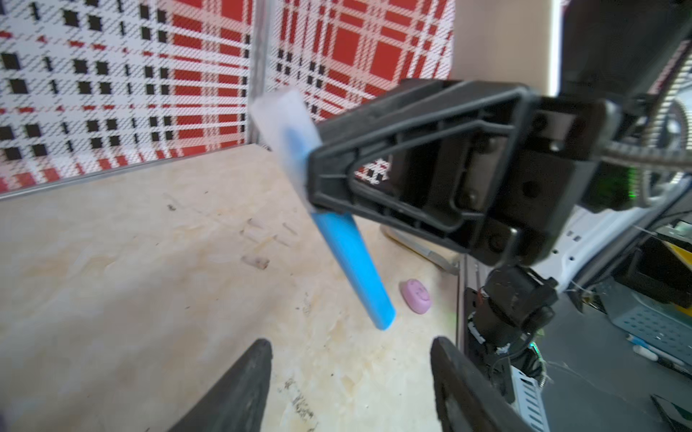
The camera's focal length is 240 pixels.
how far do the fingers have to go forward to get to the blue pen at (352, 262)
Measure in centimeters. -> Still 2.4 cm.
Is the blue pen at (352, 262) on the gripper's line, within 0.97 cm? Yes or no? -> No.
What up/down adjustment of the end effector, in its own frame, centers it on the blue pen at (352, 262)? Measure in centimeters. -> Move the gripper 2.2 cm up.
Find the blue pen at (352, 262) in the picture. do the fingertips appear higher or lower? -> In the picture, the fingertips appear lower than the blue pen at (352, 262).
